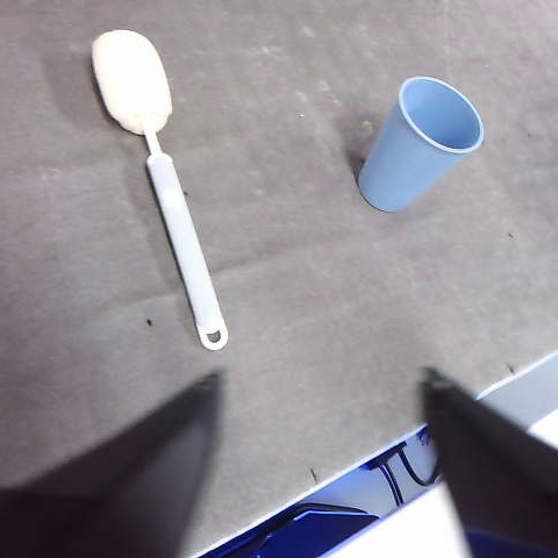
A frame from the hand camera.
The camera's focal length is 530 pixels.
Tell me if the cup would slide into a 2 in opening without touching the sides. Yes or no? No.
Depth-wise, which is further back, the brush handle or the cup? The more distant is the cup.
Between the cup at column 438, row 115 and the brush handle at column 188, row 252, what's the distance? Looks like 10.2 in.
